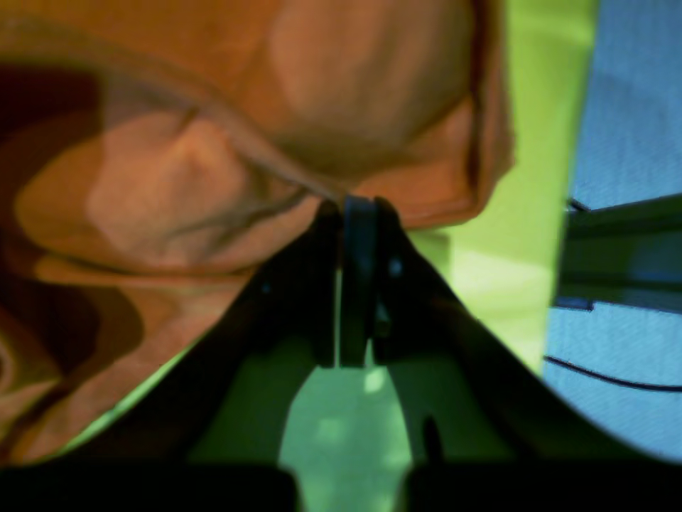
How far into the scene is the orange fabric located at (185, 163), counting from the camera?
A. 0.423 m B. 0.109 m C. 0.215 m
B
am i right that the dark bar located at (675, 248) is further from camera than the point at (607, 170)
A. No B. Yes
A
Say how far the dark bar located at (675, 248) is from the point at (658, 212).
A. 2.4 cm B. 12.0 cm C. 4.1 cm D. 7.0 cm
A
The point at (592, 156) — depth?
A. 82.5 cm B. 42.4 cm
A
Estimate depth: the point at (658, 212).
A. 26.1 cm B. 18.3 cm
B
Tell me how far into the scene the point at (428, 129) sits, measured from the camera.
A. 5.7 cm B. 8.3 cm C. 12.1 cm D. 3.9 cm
C
